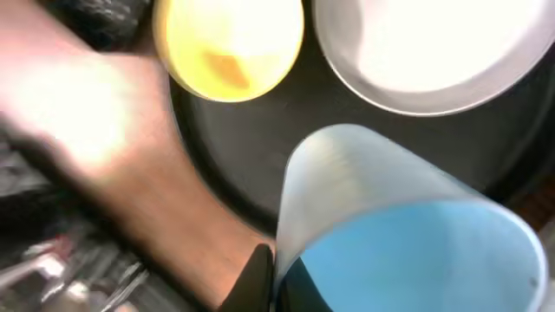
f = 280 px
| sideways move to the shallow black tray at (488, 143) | 195 mm right |
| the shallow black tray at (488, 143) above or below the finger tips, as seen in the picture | above |
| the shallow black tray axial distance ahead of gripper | 166 mm |
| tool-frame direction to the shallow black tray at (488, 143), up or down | down |
